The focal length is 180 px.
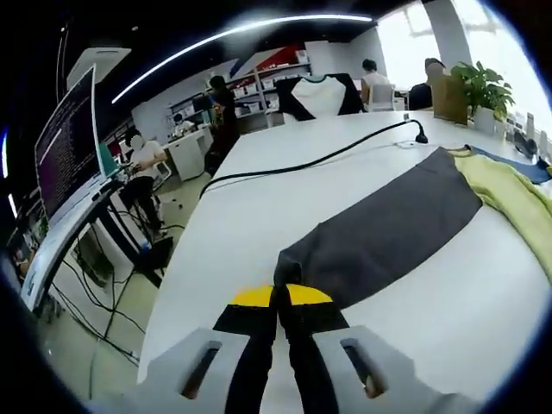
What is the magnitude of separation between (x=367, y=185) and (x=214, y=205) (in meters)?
0.244

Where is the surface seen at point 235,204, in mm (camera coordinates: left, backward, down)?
(71, -275, 1)

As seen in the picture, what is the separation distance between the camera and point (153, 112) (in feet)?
13.502

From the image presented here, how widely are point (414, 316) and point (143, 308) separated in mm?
1571

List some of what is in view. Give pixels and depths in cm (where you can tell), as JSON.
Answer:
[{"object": "white table", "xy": [259, 207], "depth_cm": 25.3}, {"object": "black cable", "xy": [312, 162]}, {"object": "monitor", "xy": [65, 155]}, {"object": "grey sleeve", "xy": [388, 233], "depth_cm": 15.2}]

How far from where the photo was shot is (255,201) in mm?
270

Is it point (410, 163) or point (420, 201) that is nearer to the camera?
point (420, 201)

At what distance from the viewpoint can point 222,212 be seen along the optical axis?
0.265m

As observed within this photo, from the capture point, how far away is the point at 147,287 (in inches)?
42.21

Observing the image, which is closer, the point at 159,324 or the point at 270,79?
the point at 159,324

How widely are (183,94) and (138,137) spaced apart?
3687 millimetres

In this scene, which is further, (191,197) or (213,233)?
(191,197)

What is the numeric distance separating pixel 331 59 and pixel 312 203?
5.349m

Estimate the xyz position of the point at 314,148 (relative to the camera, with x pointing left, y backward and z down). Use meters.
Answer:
(-0.079, -0.423, -0.135)

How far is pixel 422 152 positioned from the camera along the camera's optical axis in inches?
11.71

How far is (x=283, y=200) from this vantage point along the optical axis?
254mm

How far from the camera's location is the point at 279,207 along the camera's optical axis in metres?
0.243

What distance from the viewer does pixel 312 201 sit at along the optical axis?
236 millimetres
